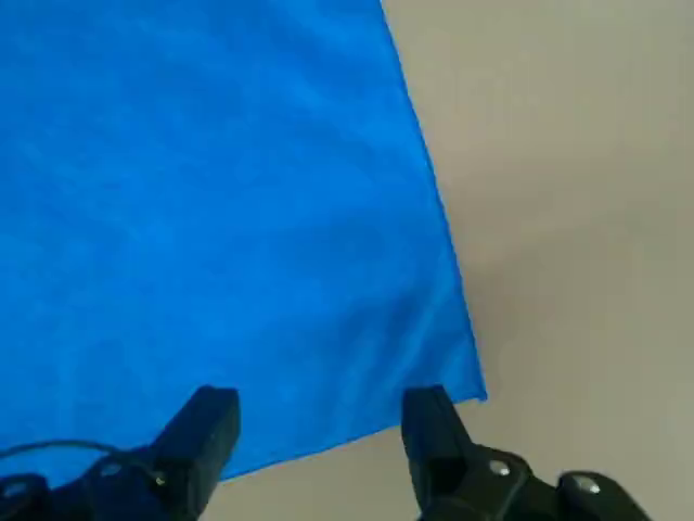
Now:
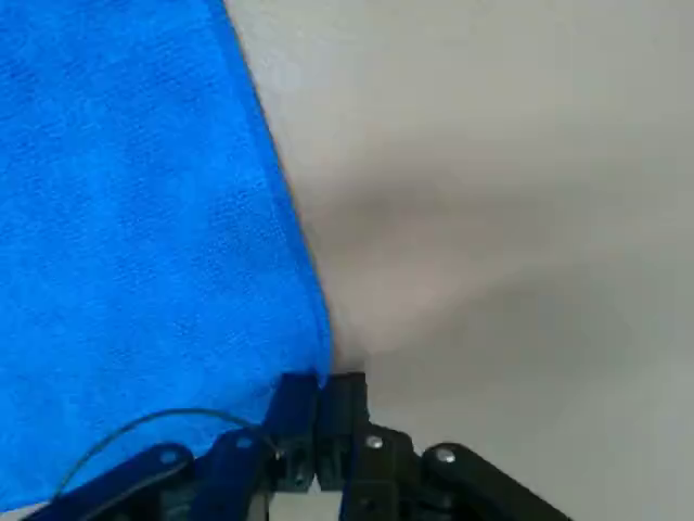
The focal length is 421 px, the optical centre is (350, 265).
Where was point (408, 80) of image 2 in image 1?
[522, 229]
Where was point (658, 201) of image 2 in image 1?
[644, 283]
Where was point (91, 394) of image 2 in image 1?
[340, 393]
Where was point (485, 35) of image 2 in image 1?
[559, 208]
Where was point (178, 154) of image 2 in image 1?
[407, 265]
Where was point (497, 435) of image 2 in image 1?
[561, 411]
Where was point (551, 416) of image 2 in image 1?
[590, 399]
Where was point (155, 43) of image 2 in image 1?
[403, 214]
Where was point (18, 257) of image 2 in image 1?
[315, 318]
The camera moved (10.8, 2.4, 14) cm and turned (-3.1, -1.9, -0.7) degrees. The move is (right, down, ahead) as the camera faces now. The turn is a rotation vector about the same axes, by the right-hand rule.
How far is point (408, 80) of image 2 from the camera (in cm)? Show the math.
Match in image 1: (522, 229)
Lens distortion: small
Corrected for the turn = (522, 229) rotated by (3.1, 1.9, 0.7) degrees = (540, 207)
Disparity in x = 540 - 408 = 132 px
Pixels from centre = 540 - 350 = 190 px
Depth = (focal length * move right - pixels from centre * move ahead) / disparity = (421 * 10.8 - 190 * 14) / 132 = (4546.8 - 2660) / 132 = 1886.8 / 132 = 14.3 cm
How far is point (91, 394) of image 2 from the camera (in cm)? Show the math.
Match in image 1: (340, 393)
Lens distortion: small
Corrected for the turn = (340, 393) rotated by (3.1, 1.9, 0.7) degrees = (353, 368)
Disparity in x = 353 - 91 = 262 px
Pixels from centre = 353 - 350 = 3 px
Depth = (focal length * move right - pixels from centre * move ahead) / disparity = (421 * 10.8 - 3 * 14) / 262 = (4546.8 - 42) / 262 = 4504.8 / 262 = 17.2 cm
